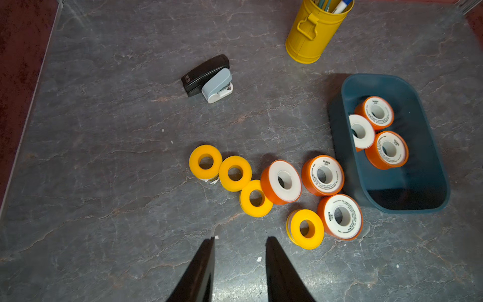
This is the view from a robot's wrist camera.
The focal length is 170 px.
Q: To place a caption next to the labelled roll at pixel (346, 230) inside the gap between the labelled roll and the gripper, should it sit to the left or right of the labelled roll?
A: left
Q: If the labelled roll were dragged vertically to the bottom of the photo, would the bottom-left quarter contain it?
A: no
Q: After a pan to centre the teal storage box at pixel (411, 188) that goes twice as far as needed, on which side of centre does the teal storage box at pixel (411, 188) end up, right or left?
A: left
